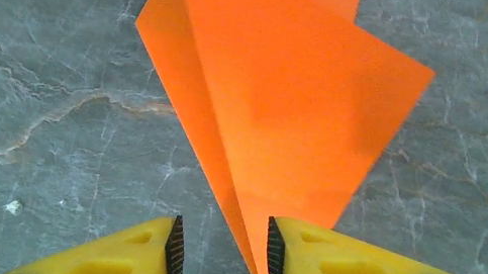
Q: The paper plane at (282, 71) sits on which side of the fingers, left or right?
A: right
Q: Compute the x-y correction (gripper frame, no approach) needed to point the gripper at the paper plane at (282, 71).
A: 0.017 meters to the right and 0.026 meters up
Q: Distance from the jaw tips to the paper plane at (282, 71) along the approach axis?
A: roughly 0.039 meters
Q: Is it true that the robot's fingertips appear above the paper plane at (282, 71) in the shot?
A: no
